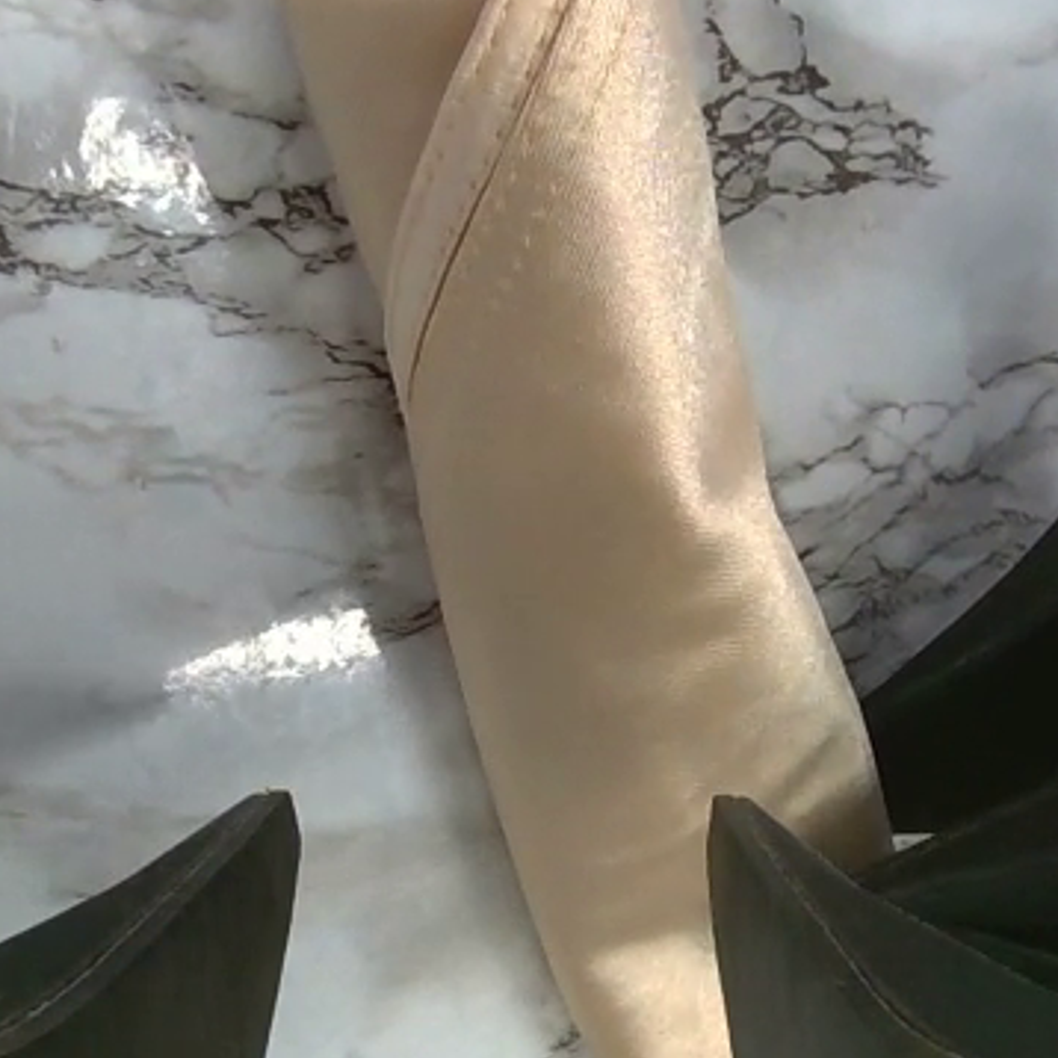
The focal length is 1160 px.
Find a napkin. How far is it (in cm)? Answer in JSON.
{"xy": [503, 101], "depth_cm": 12.2}
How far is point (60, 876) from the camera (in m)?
0.17
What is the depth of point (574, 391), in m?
0.14
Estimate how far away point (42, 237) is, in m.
0.14
